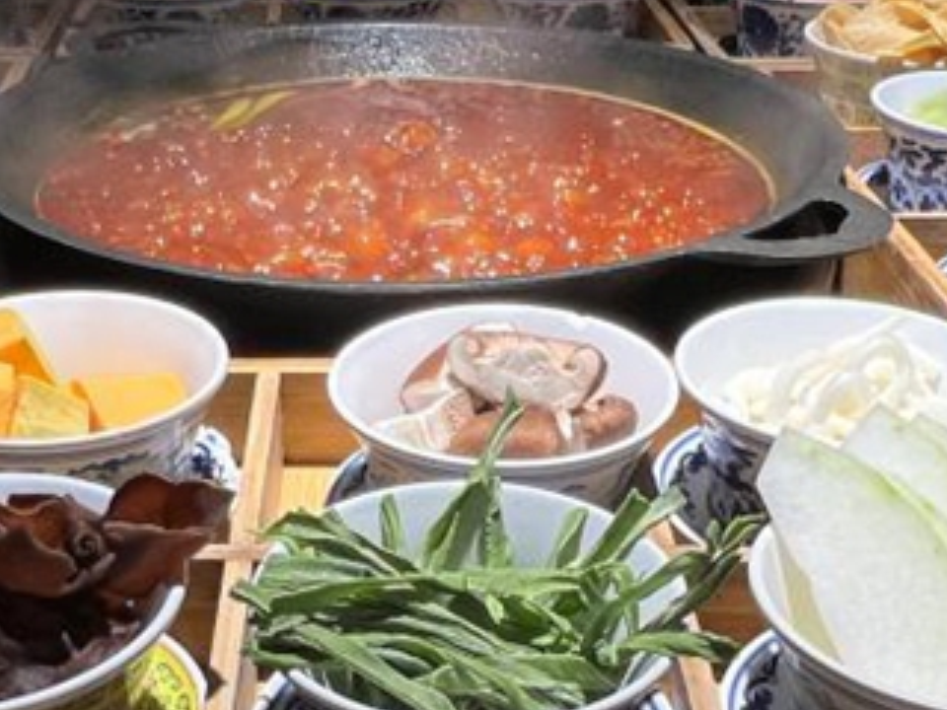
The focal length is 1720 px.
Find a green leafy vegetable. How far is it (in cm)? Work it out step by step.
Location: (480, 604)
Opposite edges: (250, 610), (735, 569)
Size in pixels = sqrt((735 - 250)**2 + (610 - 569)**2) = 487 px
Physical size ~ 12.9 cm
Depth = focal length * physical size / size in pixels = 1720 * 12.9 / 487 = 45.6 cm
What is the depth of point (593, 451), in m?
0.532
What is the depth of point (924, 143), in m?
0.791
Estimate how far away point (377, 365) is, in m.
0.587
